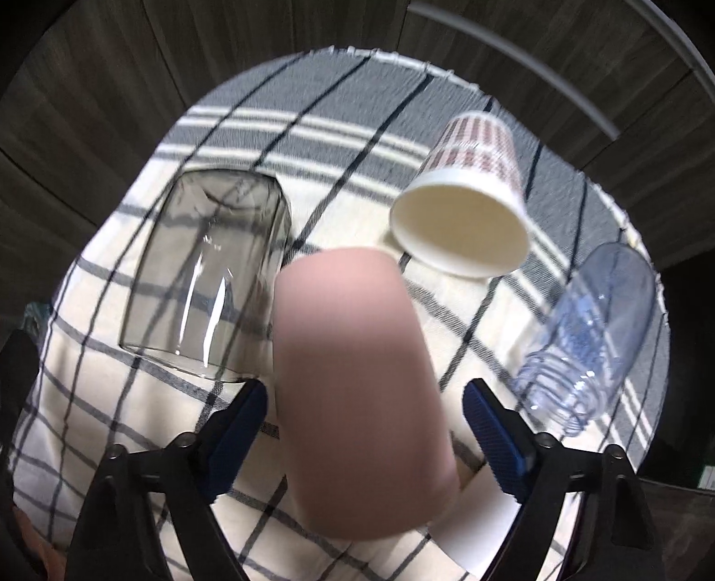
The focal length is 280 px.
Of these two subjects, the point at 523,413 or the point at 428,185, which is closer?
the point at 428,185

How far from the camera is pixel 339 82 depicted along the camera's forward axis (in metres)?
0.20

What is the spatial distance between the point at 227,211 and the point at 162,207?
3.7 cm

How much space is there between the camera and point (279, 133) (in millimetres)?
182

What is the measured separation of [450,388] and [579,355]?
0.08 metres

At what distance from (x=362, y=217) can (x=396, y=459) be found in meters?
0.14

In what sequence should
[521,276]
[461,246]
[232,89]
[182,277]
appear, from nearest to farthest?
[182,277]
[461,246]
[521,276]
[232,89]

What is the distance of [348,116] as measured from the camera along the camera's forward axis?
191 mm

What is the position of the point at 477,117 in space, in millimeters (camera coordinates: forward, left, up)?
(141, -74, 110)

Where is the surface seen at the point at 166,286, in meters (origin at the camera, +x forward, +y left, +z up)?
(0.099, 0.080, 0.003)

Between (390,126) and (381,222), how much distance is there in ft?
0.29

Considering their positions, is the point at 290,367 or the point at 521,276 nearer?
the point at 290,367

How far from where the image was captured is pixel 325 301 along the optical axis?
9.7 centimetres

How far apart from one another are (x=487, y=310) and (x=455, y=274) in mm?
31

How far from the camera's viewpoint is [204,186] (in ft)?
0.36

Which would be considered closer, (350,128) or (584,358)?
(584,358)

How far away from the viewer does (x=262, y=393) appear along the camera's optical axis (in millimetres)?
103

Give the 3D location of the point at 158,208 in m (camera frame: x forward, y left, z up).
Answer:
(0.161, 0.145, 0.062)

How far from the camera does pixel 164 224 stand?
0.10 metres

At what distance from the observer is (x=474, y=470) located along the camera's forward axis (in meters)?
0.14

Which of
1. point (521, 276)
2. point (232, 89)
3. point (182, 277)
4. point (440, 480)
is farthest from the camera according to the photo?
point (232, 89)

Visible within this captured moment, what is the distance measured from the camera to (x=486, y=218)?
116 millimetres

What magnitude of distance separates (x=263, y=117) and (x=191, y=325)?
0.18 m
